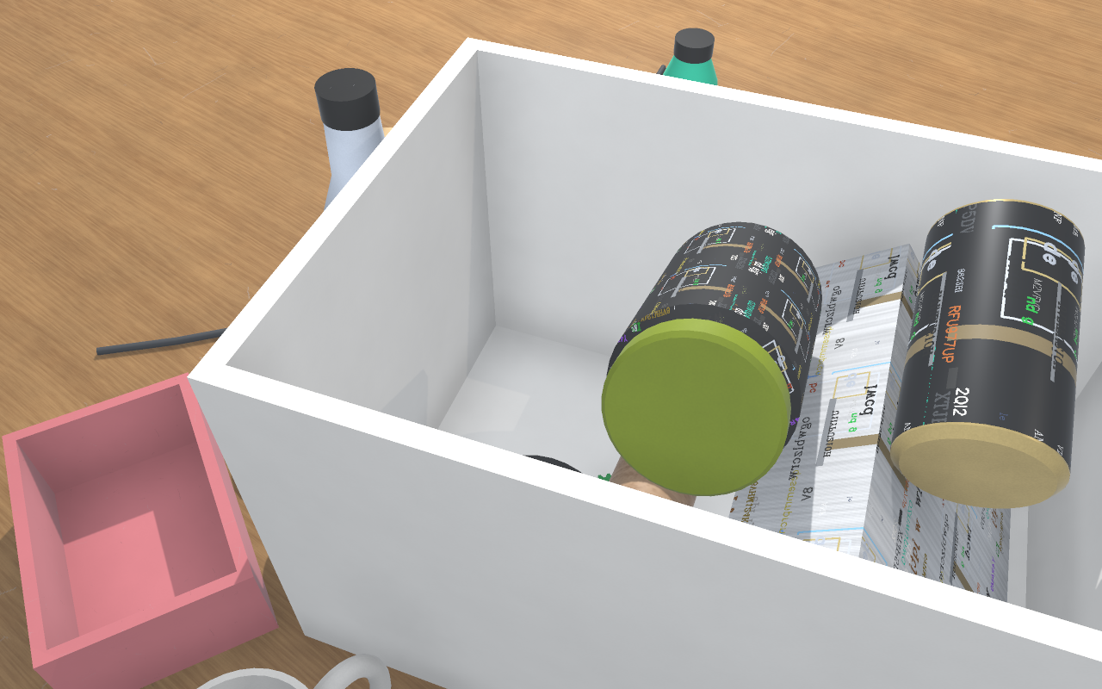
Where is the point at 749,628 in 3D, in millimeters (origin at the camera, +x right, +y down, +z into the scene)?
(71, 101, 330)

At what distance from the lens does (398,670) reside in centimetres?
49.5

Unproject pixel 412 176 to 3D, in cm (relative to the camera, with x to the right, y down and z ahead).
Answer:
(-6.9, -8.4, 46.3)

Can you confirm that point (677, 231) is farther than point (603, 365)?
No

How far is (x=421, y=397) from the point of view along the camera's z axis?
1.823 ft

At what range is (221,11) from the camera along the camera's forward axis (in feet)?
3.18

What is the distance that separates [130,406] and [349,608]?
199 mm

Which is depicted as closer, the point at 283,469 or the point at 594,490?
the point at 594,490

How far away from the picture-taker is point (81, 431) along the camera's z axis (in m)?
0.54

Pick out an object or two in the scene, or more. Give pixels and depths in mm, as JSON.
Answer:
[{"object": "jar", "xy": [715, 362], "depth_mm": 333}]

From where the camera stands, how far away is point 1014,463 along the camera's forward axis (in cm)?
35.4

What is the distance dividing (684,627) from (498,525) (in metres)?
0.08

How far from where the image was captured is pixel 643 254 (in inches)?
22.14

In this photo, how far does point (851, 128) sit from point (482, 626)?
11.65 inches

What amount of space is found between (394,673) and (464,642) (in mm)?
81

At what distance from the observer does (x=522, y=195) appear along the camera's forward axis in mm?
563

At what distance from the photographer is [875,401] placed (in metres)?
0.40
